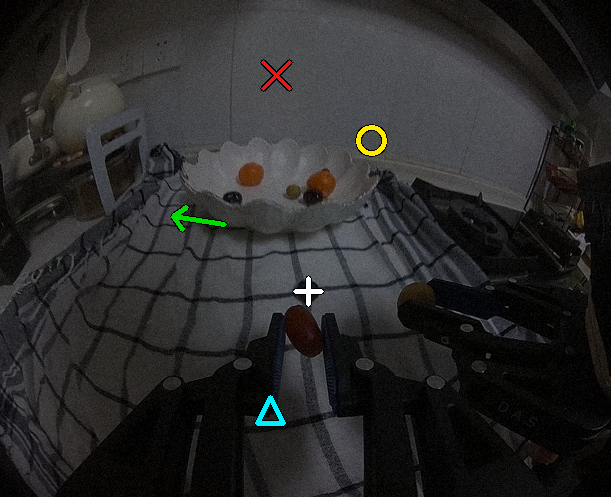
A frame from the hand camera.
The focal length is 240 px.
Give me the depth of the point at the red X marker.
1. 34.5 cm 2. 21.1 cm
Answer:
1
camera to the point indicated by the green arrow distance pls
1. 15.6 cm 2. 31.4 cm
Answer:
2
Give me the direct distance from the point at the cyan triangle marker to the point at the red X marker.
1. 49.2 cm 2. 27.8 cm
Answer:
1
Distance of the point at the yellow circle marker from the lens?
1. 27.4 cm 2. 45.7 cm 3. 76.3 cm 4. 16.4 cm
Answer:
2
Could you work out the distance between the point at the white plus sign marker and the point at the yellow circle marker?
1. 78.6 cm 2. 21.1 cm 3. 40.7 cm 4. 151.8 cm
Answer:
3
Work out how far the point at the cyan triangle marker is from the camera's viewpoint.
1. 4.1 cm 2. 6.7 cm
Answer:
2
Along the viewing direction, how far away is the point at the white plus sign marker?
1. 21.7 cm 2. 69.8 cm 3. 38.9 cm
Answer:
1
